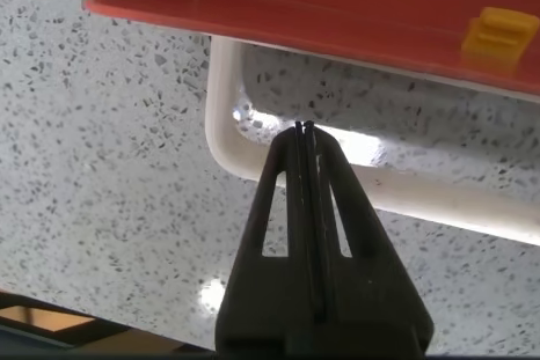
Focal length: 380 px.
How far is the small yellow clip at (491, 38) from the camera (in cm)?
11.4
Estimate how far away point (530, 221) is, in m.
0.156
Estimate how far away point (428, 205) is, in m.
0.158
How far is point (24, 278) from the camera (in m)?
0.230
